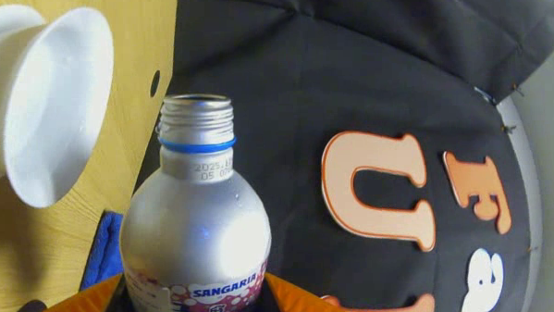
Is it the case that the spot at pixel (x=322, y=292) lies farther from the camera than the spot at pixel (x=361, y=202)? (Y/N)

N

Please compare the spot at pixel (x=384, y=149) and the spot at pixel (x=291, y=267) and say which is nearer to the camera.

The spot at pixel (x=291, y=267).

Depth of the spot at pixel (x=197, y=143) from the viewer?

Roughly 92 mm from the viewpoint.

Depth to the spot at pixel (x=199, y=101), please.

91 mm.

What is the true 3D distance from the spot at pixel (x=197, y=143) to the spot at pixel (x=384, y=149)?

Just about 636 mm.

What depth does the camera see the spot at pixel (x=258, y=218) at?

108 mm or so.

